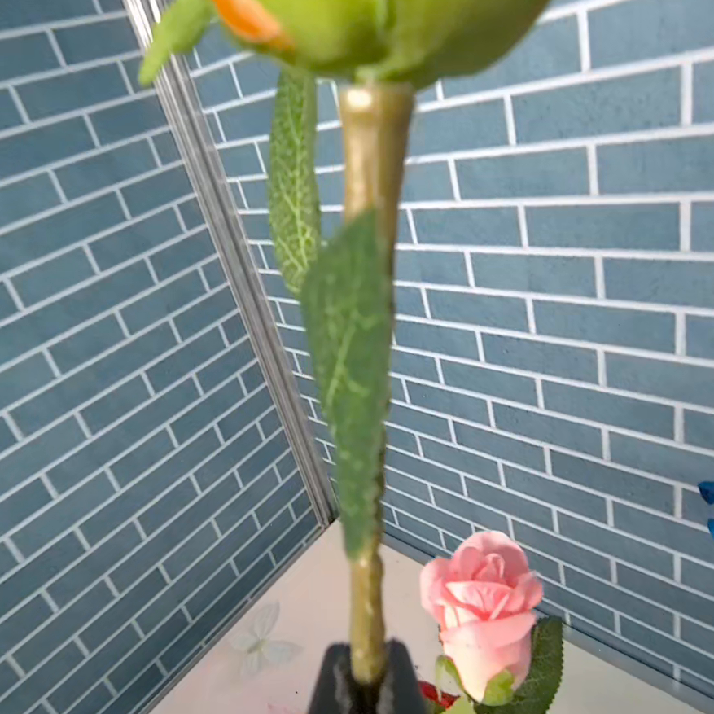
What's the grasp width for the pink rose seen at (479, 587) in metres? Just the number. Answer: 0.050
Guess how far the pink rose seen at (479, 587) is from the lens. (in metres) Just the number. Answer: 0.237
